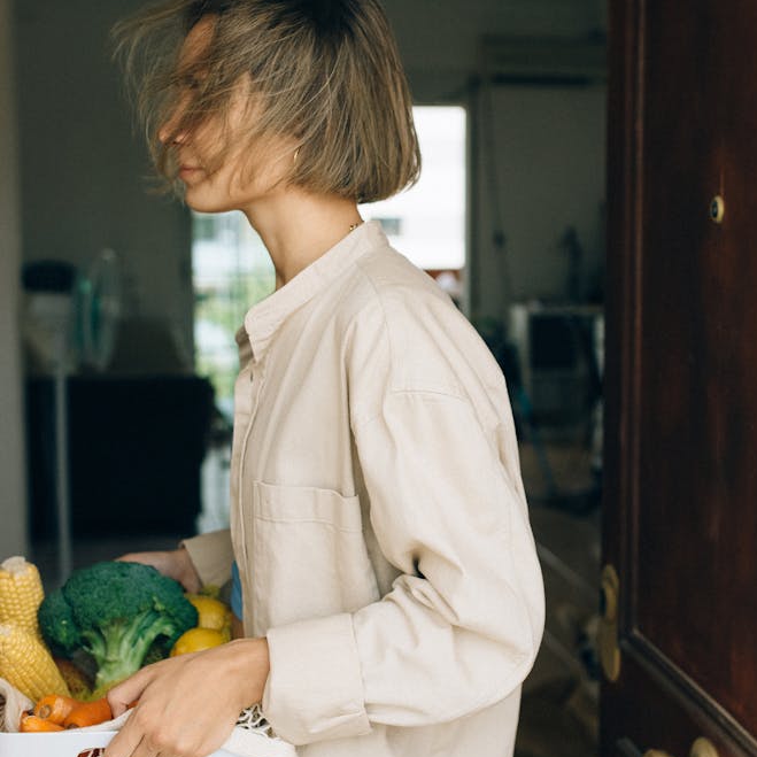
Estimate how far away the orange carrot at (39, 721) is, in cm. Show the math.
Opposite edges: (20, 720), (65, 720)
Real size ~ 3.6 cm
Size in the image = 65 - 20 = 45 px
Focal length ~ 1190 px
Depth = focal length * real size / size in the image = 1190 * 3.6 / 45 = 95.2 cm
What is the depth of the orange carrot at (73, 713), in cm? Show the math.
Opposite edges: (24, 713), (113, 713)
Real size ~ 7.5 cm
Size in the image = 113 - 24 = 89 px
Depth = focal length * real size / size in the image = 1190 * 7.5 / 89 = 100.3 cm
